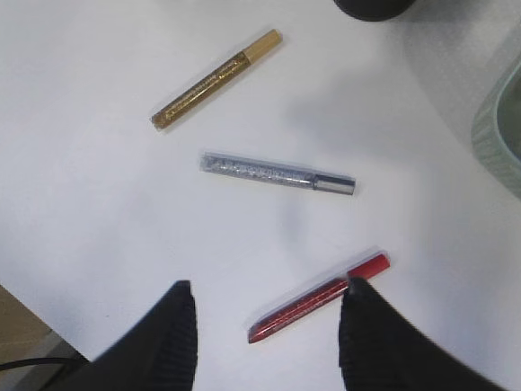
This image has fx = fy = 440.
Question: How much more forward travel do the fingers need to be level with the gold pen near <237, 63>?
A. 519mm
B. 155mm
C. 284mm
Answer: C.

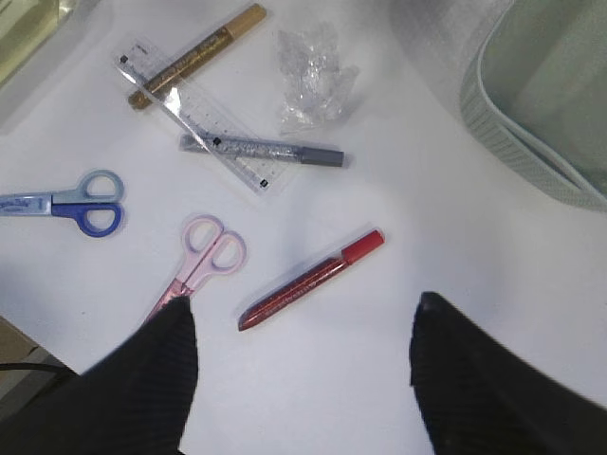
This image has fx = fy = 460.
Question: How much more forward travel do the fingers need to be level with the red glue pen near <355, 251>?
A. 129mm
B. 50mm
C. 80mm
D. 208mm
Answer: D.

